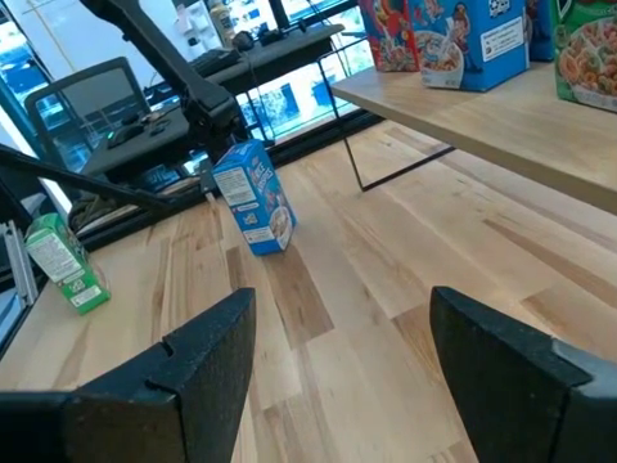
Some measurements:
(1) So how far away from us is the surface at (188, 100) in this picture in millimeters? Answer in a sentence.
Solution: It's 677 mm away.
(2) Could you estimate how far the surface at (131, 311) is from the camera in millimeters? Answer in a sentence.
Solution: I'd estimate 519 mm.
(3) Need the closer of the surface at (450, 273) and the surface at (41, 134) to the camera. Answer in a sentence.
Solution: Pretty sure it's the surface at (450, 273).
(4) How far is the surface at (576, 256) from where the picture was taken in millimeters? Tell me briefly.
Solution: Roughly 337 mm.
